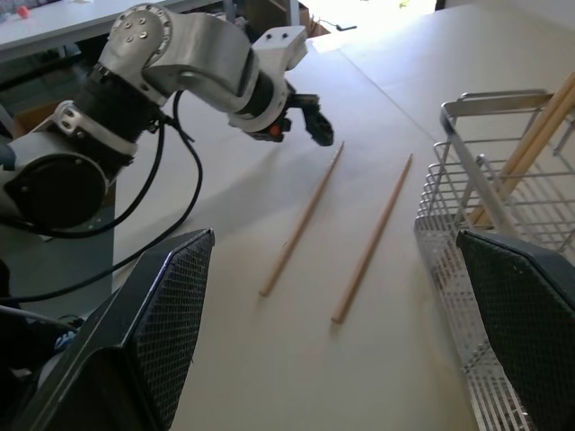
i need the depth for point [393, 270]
0.319 meters
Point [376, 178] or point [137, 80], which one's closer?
point [137, 80]
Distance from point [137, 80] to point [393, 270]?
0.264 meters
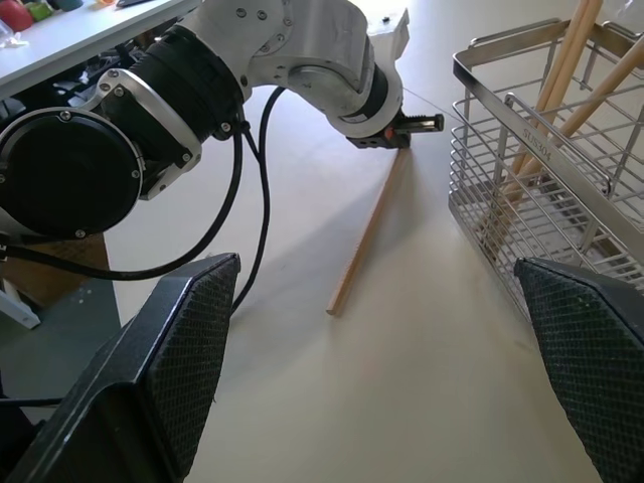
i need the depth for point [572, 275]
0.082 meters
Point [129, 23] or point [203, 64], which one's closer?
point [203, 64]
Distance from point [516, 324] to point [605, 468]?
0.217 meters
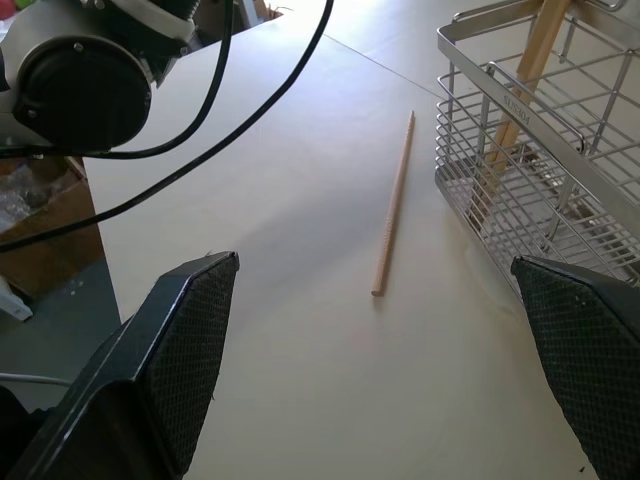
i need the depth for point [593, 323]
0.070 meters
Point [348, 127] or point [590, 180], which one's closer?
point [590, 180]
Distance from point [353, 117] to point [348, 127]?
0.021 meters
